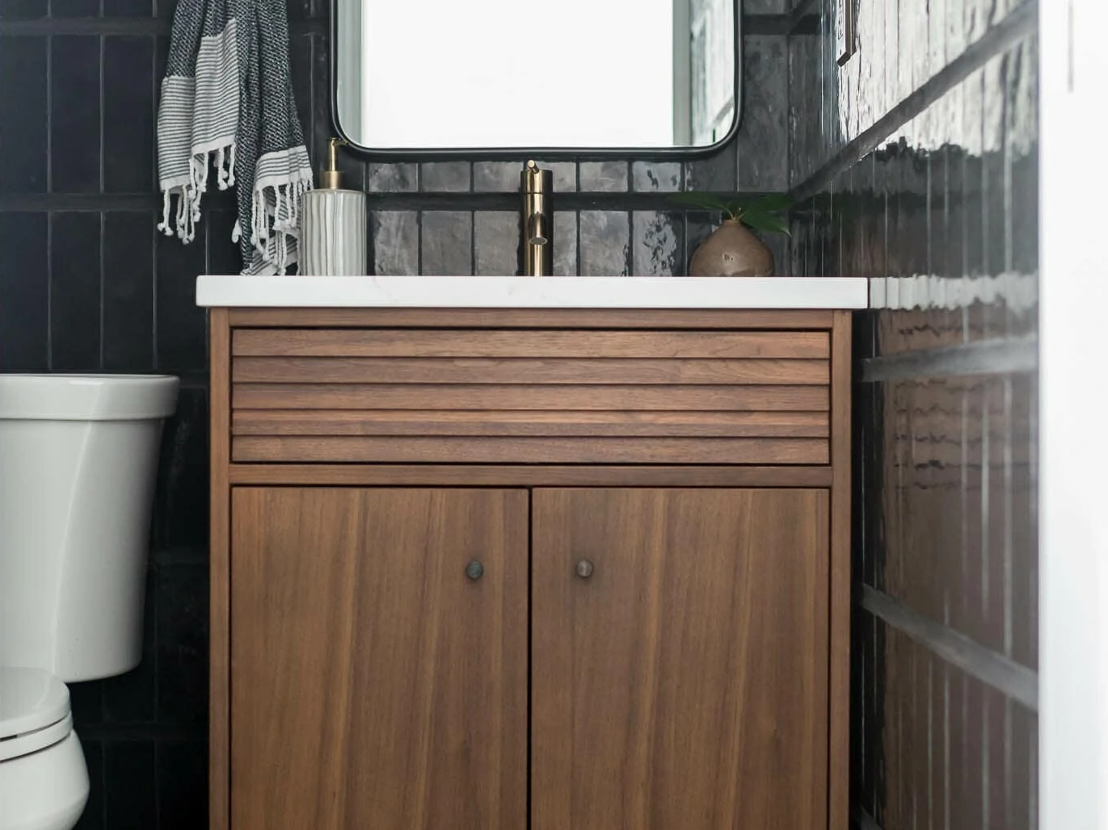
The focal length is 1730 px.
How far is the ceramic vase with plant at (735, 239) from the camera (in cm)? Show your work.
Opposite edges: (676, 198), (791, 198)
Physical size ≈ 14.7 cm
Size in the image = 791 − 676 = 115 px
Distance from the camera = focal length × physical size ÷ size in the image = 1730 × 14.7 ÷ 115 = 221.1 cm
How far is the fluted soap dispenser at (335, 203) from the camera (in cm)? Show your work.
Opposite edges: (333, 137), (333, 276)
Physical size ≈ 18.7 cm
Size in the image = 276 − 137 = 139 px
Distance from the camera = focal length × physical size ÷ size in the image = 1730 × 18.7 ÷ 139 = 232.7 cm
